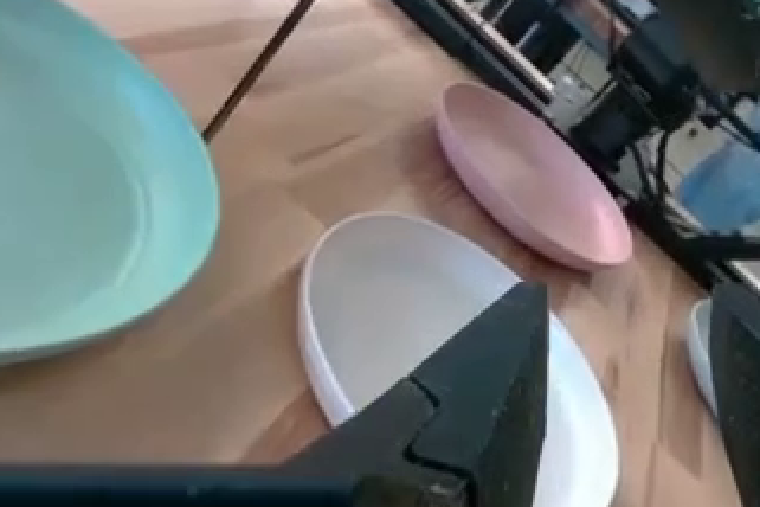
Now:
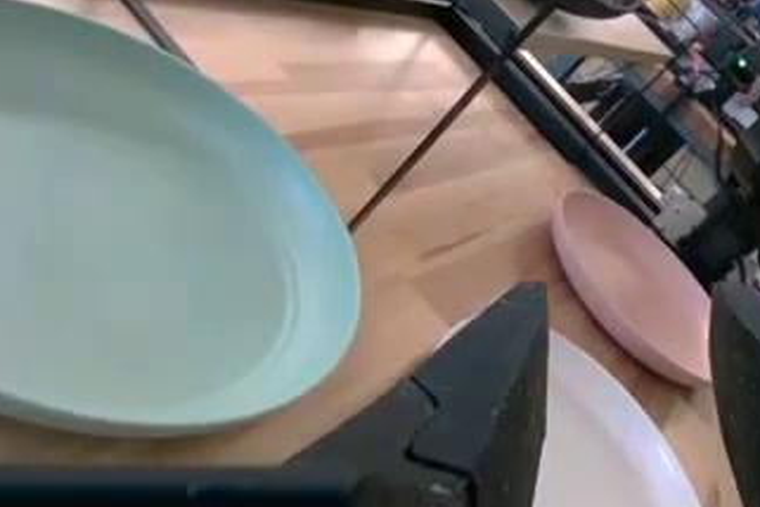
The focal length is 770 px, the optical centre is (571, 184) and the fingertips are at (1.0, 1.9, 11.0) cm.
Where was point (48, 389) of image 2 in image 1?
out of view
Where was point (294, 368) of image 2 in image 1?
[149, 283]
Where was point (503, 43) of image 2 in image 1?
out of view
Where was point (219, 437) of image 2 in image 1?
[72, 360]
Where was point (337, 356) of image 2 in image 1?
[194, 267]
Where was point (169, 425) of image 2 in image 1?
[10, 351]
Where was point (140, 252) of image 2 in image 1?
out of view
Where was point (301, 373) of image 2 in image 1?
[157, 287]
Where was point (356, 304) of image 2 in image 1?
[215, 213]
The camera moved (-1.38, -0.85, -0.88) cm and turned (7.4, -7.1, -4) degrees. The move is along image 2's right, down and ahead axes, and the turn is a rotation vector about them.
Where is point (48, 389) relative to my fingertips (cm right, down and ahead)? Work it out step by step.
Match in image 1: out of view, so can't triangulate
Depth by eye ≈ 23.6 cm
Right of the camera ≈ -16.3 cm
Down from the camera ≈ 6.4 cm
Offset = (right, down, depth) - fingertips = (-16.3, 6.4, 23.6) - (1.0, 1.9, 11.0) = (-17.3, 4.5, 12.6) cm
If I closed now, would that point be between the fingertips? no
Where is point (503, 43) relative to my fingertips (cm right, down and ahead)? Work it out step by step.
Match in image 1: out of view, so can't triangulate
Depth by eye ≈ 35.4 cm
Right of the camera = (x - centre x) · depth / focal length = (503 - 571) · 35.4 / 770 = -3.1 cm
Down from the camera = (y - centre y) · depth / focal length = (43 - 184) · 35.4 / 770 = -6.5 cm
Offset = (right, down, depth) - fingertips = (-3.1, -6.5, 35.4) - (1.0, 1.9, 11.0) = (-4.1, -8.4, 24.4) cm
If I closed now, would that point be between the fingertips? no
